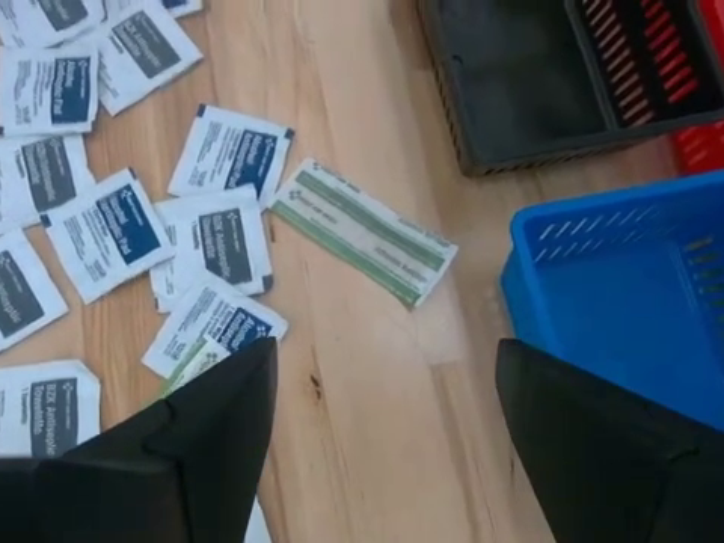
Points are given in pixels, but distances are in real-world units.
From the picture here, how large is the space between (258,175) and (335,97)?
5.8cm

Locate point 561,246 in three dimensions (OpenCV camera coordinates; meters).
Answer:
(0.088, -0.011, 0.219)

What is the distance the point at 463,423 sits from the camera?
0.221 metres

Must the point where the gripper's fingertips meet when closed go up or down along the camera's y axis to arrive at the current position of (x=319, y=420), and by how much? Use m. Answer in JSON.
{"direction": "down", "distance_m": 0.047}

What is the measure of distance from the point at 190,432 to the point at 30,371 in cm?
19.7

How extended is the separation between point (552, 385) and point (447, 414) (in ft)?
0.473

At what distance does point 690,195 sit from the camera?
0.193 meters

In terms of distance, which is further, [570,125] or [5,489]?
[570,125]

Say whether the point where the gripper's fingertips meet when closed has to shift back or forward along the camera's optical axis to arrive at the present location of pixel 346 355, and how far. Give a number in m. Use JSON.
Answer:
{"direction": "forward", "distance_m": 0.115}

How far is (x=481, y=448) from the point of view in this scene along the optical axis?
21.9cm

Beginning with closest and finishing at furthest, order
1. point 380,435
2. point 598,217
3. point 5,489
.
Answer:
point 5,489 < point 598,217 < point 380,435

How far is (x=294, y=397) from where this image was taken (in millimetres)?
218

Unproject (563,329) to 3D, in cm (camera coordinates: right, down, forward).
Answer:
(9.3, 2.7, 23.2)

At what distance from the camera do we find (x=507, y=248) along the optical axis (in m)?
0.240

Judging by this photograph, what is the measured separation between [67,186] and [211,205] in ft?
0.237

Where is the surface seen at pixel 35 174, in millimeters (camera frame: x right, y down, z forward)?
(-160, -48, 232)

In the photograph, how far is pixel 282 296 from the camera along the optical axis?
8.99 inches

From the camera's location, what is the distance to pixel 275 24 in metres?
0.261

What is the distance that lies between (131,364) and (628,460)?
0.674 feet

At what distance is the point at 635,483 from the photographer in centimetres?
6.5

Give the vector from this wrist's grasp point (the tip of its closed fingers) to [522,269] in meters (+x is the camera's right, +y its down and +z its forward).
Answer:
(0.052, -0.019, 0.069)

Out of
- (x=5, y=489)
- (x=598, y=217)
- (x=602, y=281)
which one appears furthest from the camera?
(x=602, y=281)

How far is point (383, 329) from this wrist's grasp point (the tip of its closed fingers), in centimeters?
11.9

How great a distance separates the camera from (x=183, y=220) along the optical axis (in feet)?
0.760

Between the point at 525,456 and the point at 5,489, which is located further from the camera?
the point at 525,456
